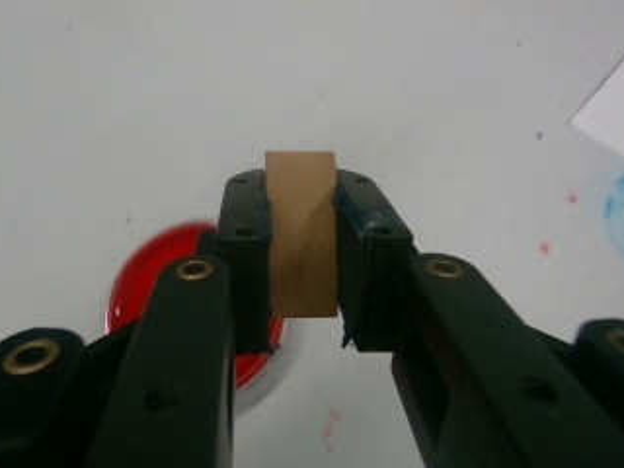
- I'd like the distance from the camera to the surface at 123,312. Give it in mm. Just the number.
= 176
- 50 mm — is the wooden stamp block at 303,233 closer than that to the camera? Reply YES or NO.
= NO
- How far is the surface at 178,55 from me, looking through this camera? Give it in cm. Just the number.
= 23.8
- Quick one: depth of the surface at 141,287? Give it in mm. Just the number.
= 181
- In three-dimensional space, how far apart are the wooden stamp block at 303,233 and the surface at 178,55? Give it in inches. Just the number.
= 7.4
